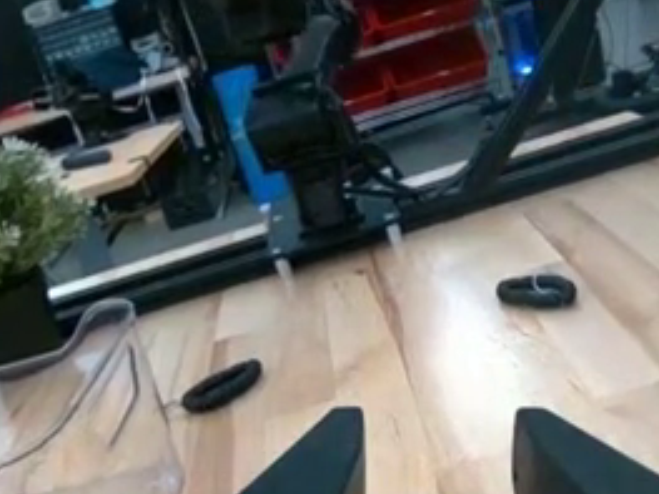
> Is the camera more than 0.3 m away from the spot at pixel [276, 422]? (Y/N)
Y
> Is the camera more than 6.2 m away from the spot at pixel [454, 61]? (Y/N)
N
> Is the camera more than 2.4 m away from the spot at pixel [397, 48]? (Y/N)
Y
